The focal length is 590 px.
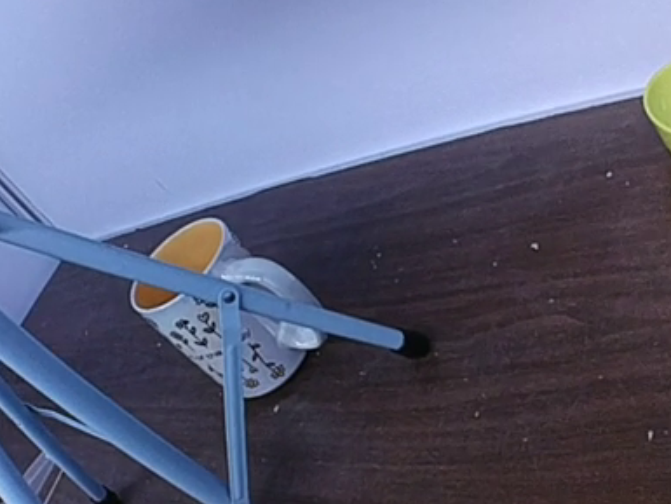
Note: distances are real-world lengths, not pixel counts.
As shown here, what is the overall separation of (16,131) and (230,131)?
1.232ft

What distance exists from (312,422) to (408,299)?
0.383 feet

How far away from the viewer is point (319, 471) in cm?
37.1

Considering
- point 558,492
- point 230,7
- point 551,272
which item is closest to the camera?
point 558,492

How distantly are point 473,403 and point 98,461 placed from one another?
0.355 metres

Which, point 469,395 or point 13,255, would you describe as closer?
point 469,395

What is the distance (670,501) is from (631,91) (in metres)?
0.372

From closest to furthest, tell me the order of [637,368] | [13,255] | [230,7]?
[637,368], [230,7], [13,255]

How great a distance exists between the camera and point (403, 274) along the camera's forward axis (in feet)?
1.524

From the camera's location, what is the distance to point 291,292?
379 mm

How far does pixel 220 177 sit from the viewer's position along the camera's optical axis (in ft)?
2.401

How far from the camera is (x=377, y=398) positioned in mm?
391

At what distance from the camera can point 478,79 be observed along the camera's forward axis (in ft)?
1.746

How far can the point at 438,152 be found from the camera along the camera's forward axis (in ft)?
1.839

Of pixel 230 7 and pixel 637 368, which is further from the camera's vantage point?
pixel 230 7

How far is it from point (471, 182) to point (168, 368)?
32.8cm

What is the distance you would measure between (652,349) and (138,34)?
0.586 metres

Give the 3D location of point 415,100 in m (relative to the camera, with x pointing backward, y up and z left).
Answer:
(-0.570, 0.150, -0.079)

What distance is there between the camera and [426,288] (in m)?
0.440

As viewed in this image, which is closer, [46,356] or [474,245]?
[46,356]

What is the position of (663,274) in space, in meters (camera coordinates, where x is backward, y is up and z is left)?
(-0.334, -0.013, -0.207)

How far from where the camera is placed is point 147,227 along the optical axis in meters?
0.812

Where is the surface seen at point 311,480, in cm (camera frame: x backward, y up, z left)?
(-36.9, -14.9, 1.6)
